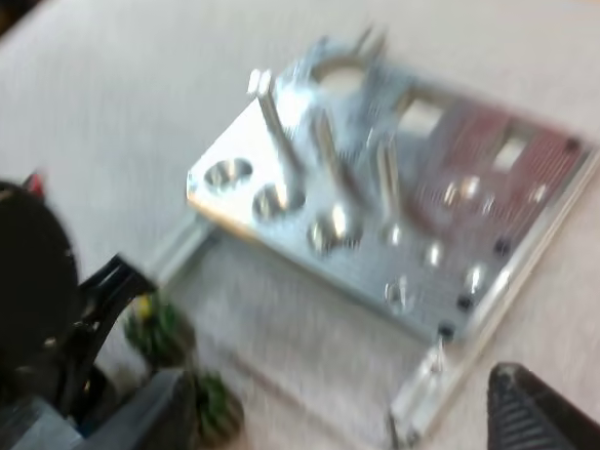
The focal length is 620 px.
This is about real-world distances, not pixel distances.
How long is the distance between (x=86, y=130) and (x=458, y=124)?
371mm

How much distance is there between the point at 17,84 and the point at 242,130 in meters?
0.330

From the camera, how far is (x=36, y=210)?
21.6cm

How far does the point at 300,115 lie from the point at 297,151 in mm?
37

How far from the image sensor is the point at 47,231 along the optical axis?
0.219 m

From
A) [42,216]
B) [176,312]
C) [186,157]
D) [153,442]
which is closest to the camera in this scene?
[153,442]

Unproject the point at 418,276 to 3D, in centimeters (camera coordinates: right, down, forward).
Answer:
(7.7, 3.3, 40.5)

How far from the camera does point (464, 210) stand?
1.396 ft

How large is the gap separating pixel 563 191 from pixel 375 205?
0.412 ft

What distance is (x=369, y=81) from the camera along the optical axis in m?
0.510

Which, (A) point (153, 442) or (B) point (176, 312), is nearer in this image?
(A) point (153, 442)

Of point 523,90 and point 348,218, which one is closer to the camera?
point 348,218

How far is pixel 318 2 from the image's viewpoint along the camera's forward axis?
67.0 centimetres

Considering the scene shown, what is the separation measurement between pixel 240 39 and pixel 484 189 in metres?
0.345

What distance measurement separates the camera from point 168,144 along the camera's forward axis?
0.599m

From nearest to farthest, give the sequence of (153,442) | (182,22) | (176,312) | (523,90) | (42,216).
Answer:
1. (153,442)
2. (42,216)
3. (176,312)
4. (523,90)
5. (182,22)

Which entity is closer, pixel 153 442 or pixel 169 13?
pixel 153 442

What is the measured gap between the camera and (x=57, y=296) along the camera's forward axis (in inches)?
8.91

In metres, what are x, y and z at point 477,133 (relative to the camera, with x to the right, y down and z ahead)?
(0.130, -0.067, 0.459)

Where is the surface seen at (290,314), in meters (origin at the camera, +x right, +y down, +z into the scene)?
(-0.007, 0.068, 0.474)

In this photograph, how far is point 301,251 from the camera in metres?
0.434

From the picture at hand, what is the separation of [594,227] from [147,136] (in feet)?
1.325

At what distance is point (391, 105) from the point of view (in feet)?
1.614
